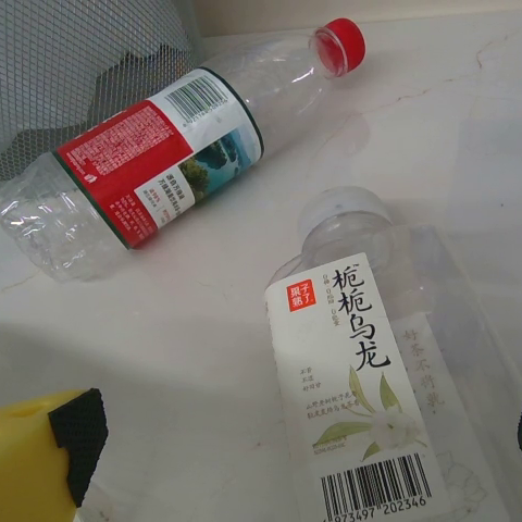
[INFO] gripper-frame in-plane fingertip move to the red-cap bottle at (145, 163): left 8.0cm, up 2.2cm
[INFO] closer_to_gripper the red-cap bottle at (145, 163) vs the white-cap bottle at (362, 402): the white-cap bottle
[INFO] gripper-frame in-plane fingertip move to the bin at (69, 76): left 13.2cm, up 5.8cm
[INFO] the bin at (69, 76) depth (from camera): 23.1cm
